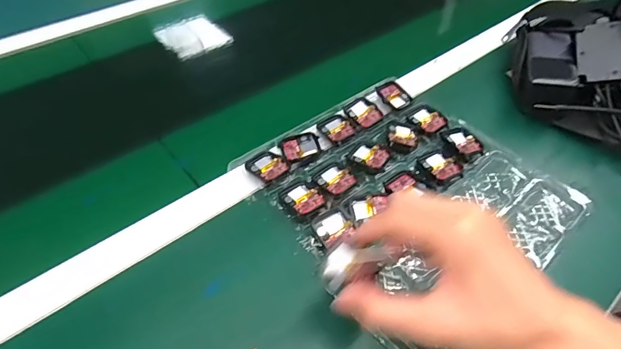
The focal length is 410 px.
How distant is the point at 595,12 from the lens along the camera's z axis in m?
0.613

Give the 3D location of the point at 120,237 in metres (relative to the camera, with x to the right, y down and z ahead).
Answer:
(-0.178, 0.059, 0.382)

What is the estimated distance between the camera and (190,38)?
2.384m

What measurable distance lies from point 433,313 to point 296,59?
155.8cm

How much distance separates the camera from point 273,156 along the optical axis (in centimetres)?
44.5

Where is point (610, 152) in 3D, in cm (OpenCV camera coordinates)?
(34.4, -2.6, 46.8)

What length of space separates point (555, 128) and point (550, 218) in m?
0.154

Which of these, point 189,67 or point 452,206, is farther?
point 189,67

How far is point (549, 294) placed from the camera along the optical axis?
0.255 metres

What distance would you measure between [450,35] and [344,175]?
1210 millimetres

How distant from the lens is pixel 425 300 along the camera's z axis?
0.831 ft

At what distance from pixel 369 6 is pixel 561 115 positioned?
3.678 ft

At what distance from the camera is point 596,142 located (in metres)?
0.478

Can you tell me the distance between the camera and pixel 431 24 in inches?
56.77

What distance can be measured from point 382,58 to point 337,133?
1.184 meters

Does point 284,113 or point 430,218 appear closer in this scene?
point 430,218

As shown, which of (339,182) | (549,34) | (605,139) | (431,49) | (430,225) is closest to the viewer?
(430,225)

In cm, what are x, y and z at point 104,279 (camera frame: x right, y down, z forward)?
(-18.6, 9.5, 36.7)

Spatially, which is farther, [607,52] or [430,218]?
[607,52]

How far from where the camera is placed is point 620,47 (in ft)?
1.604

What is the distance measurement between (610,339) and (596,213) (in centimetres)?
23.9

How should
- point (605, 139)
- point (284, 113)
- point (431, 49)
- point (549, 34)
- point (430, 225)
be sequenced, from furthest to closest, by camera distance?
point (284, 113) > point (431, 49) > point (549, 34) > point (605, 139) > point (430, 225)

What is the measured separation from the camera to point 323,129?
48.2 cm
